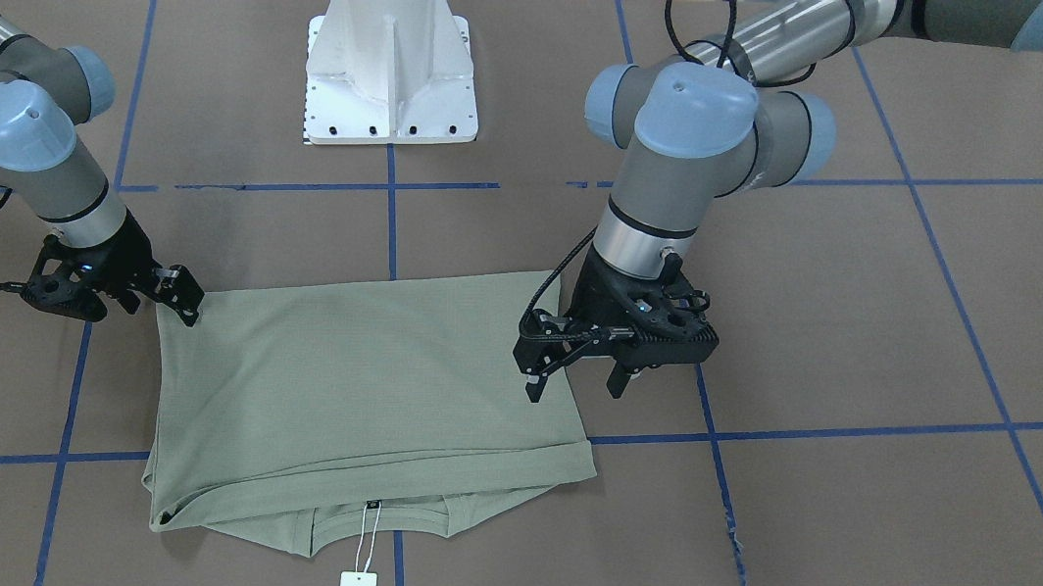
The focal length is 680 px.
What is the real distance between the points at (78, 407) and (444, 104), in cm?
68.1
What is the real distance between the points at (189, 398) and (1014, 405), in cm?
106.9
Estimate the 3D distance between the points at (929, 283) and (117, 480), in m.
1.126
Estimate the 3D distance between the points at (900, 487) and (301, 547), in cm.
73.8
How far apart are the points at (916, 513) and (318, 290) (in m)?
0.794
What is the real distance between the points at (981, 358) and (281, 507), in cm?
94.9
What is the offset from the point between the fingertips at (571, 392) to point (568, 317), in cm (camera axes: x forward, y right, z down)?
-7.2, -1.7, -7.3
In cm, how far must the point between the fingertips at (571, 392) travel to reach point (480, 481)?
18.9
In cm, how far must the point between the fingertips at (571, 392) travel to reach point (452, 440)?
19.9
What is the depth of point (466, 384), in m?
0.868
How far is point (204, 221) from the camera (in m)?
0.963
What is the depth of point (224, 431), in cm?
82.6
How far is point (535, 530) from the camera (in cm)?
80.0
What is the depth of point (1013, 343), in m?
0.933
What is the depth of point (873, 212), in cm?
101.9
